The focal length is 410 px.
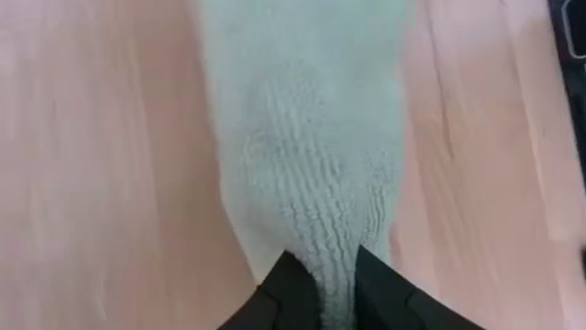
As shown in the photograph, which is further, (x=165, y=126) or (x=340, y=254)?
(x=165, y=126)

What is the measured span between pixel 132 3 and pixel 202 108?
5.5cm

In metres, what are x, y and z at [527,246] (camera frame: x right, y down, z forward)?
(0.145, 0.050, 0.248)

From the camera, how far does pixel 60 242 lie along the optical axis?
0.507 feet

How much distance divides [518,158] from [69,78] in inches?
9.95

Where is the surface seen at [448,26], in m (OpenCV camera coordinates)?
(0.094, -0.083, 0.251)

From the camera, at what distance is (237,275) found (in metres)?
0.178

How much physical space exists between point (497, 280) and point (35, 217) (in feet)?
0.781

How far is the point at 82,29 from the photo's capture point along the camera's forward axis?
17.1 cm

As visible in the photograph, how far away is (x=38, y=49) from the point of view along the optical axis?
16.3 centimetres

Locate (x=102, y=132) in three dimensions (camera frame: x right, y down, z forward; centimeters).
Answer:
(-7.9, -1.3, 16.7)

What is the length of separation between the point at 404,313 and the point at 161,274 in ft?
0.417

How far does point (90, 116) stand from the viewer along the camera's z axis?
0.546 feet

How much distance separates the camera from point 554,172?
26.8 centimetres

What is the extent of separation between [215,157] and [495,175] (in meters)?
0.170

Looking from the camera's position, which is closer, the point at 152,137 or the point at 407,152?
the point at 152,137

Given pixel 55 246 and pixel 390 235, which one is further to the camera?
pixel 390 235

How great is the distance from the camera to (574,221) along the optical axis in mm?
268

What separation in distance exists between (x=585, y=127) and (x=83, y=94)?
31.5cm

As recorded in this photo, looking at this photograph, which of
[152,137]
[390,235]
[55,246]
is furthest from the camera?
[390,235]

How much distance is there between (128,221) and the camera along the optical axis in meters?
0.165

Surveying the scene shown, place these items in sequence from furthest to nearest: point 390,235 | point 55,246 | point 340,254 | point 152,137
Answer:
point 390,235
point 152,137
point 55,246
point 340,254

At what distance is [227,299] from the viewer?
0.573ft
